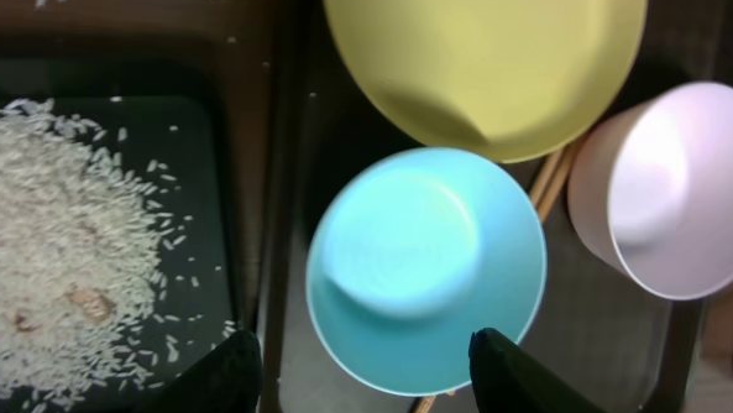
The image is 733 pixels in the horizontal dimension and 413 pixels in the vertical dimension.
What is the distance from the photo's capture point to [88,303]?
195 mm

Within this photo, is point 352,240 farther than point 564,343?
No

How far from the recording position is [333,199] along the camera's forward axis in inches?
8.66

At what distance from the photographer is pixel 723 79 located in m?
0.276

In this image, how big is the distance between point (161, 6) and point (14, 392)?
0.202m

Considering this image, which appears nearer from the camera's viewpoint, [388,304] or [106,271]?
[106,271]

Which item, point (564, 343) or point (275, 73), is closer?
point (275, 73)

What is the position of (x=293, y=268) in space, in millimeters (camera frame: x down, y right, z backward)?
(34, -40, -219)

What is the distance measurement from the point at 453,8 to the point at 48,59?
0.204 m

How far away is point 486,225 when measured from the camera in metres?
0.227

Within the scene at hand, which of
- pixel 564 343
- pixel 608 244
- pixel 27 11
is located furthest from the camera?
pixel 564 343

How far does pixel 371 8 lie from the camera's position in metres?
0.212

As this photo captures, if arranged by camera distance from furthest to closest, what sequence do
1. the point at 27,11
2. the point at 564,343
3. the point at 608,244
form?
the point at 564,343, the point at 608,244, the point at 27,11

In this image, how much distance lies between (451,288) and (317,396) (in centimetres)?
10.1

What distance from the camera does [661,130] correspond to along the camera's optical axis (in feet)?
0.812

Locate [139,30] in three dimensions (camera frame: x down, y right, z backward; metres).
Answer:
(-0.085, -0.110, -0.191)

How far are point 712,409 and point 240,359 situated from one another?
397 millimetres

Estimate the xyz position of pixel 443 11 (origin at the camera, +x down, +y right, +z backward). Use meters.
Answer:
(-0.108, 0.042, -0.222)

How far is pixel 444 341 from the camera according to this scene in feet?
0.724

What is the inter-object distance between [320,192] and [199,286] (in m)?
0.080

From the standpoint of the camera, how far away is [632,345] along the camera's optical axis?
28.3 centimetres

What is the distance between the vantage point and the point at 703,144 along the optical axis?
24.7 centimetres

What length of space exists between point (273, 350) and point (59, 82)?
0.169m
